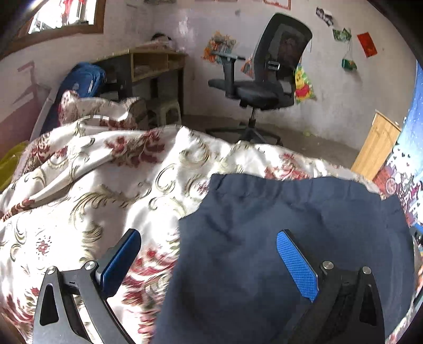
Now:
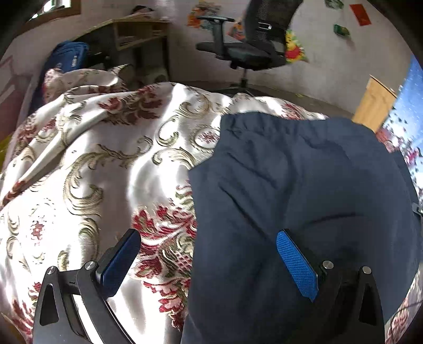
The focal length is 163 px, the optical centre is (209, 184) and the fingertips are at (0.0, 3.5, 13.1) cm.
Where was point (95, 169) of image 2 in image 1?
[97, 208]
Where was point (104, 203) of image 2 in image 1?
[102, 239]
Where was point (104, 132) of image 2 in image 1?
[109, 172]
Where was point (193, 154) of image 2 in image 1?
[185, 204]
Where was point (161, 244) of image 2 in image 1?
[146, 281]
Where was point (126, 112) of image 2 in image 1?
[131, 155]
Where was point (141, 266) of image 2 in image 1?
[127, 295]
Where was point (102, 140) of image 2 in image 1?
[106, 180]
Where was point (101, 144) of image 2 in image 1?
[104, 184]
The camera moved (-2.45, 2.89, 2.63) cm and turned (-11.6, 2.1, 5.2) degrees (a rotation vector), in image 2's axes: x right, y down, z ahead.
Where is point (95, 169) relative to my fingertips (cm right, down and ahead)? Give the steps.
Match in image 1: (97, 208)
Lens distortion: too large to triangulate
Estimated depth ≈ 16.4 cm
Right of the camera ≈ -14.0 cm
Down from the camera ≈ -1.9 cm
From the fingertips = (right, down, depth) − fingertips = (-14.0, -1.9, 16.4) − (0.0, 3.5, 13.1) = (-14.0, -5.4, 3.3) cm
Would closing now pinch that exact spot? no
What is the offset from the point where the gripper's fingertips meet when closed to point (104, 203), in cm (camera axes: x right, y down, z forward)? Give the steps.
Match in image 1: (102, 239)
Lens distortion: too large to triangulate
Estimated depth ≈ 15.7 cm
Right of the camera ≈ -11.9 cm
Down from the camera ≈ 2.2 cm
From the fingertips = (right, down, depth) − fingertips = (-11.9, 2.2, 15.7) − (0.0, 3.5, 13.1) = (-11.9, -1.3, 2.6) cm
Would closing now pinch that exact spot? no
